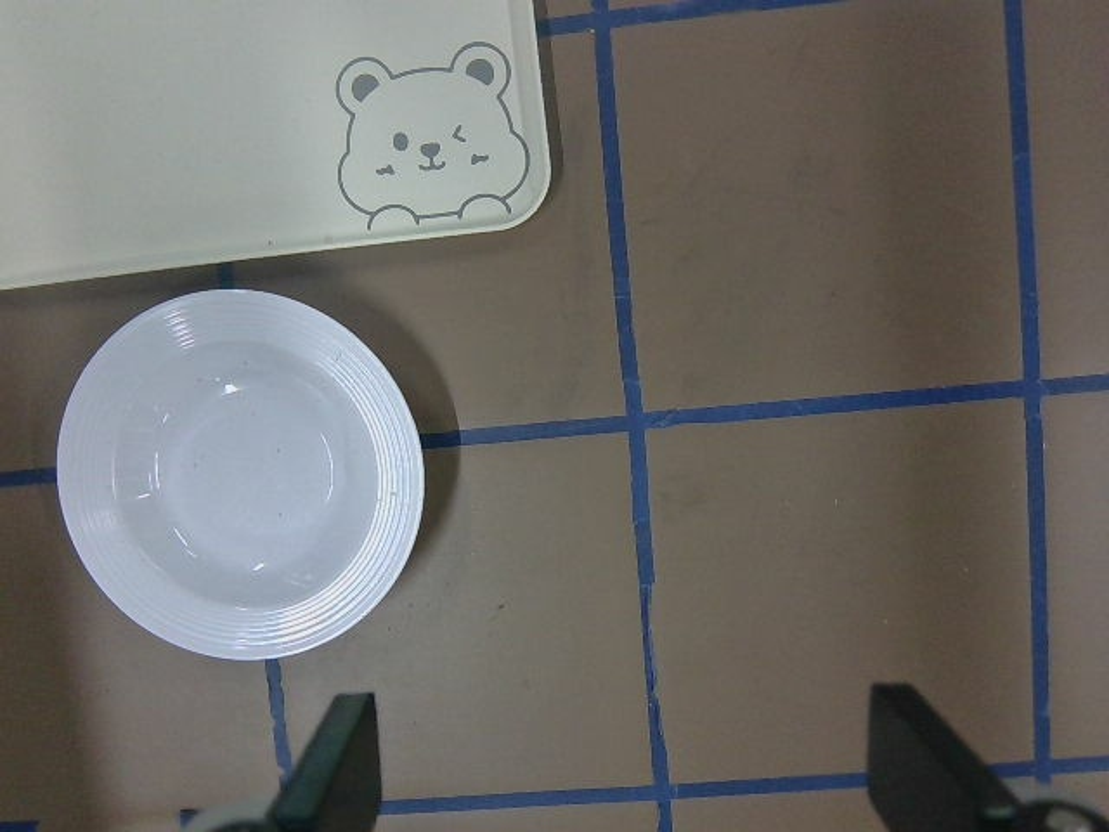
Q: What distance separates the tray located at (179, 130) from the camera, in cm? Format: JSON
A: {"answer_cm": 49.1}
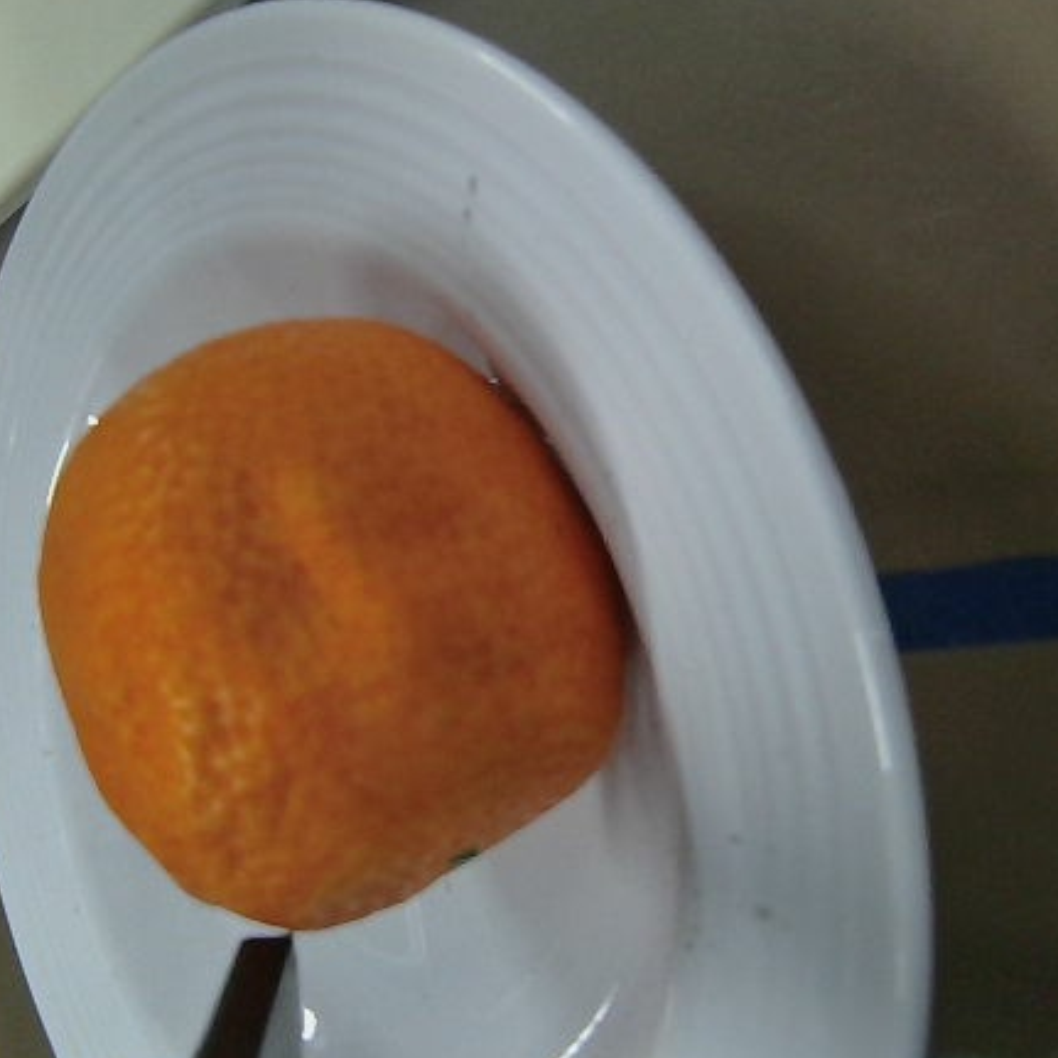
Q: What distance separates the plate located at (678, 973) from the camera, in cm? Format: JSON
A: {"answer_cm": 12.9}
